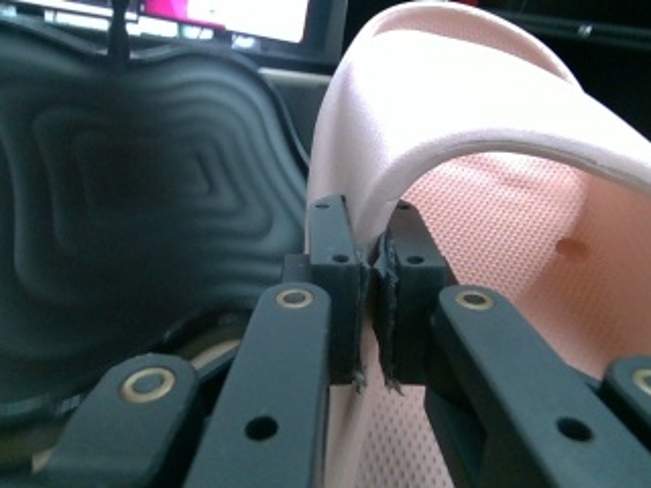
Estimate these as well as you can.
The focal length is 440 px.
Query: How much farther from the viewer is the spot at pixel <55, 133> than the spot at pixel <29, 228>?
1. 39mm
2. 25mm
Result: 1.
Query: Given 600mm, is the spot at pixel <139, 72> nearer the camera than that?
1. Yes
2. No
Result: 1.
Query: Distance of the black rack at <104, 204> from the lens?
1. 1813mm
2. 978mm
3. 528mm
4. 285mm
Result: 4.
Query: What's the depth to the spot at pixel <422, 377>?
1. 87mm
2. 43mm
3. 357mm
4. 177mm
Result: 1.
Query: Where along the depth axis is the spot at pixel <554, 49>, counting from the camera?
1. 5005mm
2. 2399mm
3. 551mm
4. 1150mm
Result: 4.
Query: nearer the camera? the spot at pixel <45, 129> or the spot at pixel <381, 230>
1. the spot at pixel <45, 129>
2. the spot at pixel <381, 230>
Result: 2.
